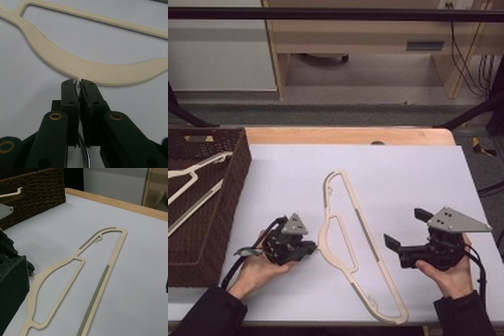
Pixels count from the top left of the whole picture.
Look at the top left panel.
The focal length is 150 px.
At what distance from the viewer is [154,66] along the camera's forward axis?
5.35 inches

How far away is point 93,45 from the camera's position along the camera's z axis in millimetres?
135

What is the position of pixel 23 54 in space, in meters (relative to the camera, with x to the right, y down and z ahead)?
(-0.050, -0.025, 0.120)

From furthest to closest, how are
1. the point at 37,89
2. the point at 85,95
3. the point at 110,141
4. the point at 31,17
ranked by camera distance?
1. the point at 31,17
2. the point at 37,89
3. the point at 85,95
4. the point at 110,141

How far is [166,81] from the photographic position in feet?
0.437

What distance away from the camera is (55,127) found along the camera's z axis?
2.39 inches

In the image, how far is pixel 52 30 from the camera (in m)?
0.135

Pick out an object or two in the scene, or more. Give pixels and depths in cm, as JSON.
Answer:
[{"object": "small stub", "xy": [76, 81], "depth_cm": 10.2}]

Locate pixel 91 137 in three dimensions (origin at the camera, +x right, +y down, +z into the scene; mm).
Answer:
(3, 26, 76)

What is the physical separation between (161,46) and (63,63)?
9.1cm

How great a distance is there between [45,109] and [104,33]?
87 mm

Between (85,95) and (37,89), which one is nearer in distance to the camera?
(85,95)

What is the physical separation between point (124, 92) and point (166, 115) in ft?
0.110

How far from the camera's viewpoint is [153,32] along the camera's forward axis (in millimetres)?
152

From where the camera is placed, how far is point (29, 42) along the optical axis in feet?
0.409

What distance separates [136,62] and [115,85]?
0.031 meters

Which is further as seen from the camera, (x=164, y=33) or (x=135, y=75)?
(x=164, y=33)

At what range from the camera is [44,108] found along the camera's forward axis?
0.106 m
